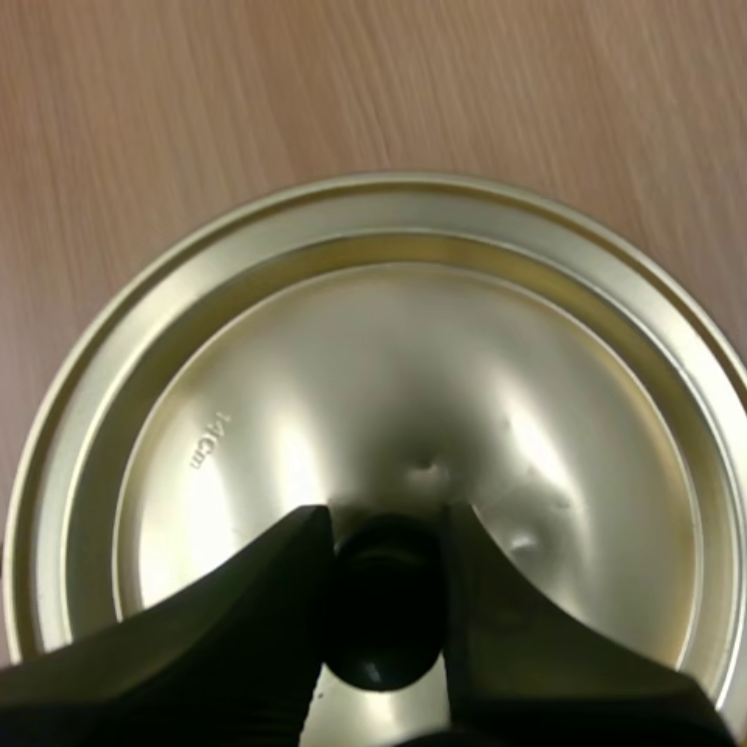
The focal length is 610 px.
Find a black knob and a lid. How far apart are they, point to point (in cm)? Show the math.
Black knob: pixel (385, 613), depth ≈ 11.2 cm
Lid: pixel (410, 403), depth ≈ 14.4 cm
Difference in the image plane ≈ 3.7 cm
Depth difference = 14.4 - 11.2 = 3.2 cm
Straight-line distance = sqrt(difference in the image plane^2 + depth difference^2) = sqrt(3.7^2 + 3.2^2) = 4.9 cm
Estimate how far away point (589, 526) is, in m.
0.141
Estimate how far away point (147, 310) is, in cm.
14.3
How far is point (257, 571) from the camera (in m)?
0.090
